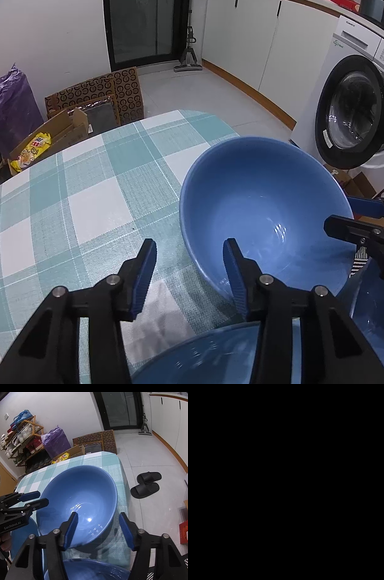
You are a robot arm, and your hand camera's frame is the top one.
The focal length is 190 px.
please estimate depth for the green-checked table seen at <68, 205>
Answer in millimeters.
219 millimeters

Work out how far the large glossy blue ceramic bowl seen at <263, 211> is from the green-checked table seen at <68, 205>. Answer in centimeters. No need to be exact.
25 centimeters

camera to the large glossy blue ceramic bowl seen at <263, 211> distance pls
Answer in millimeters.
217 millimeters

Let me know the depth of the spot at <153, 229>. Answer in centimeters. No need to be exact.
21 centimeters

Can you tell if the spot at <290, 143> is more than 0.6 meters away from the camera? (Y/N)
Y

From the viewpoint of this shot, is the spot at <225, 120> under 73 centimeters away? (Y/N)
N

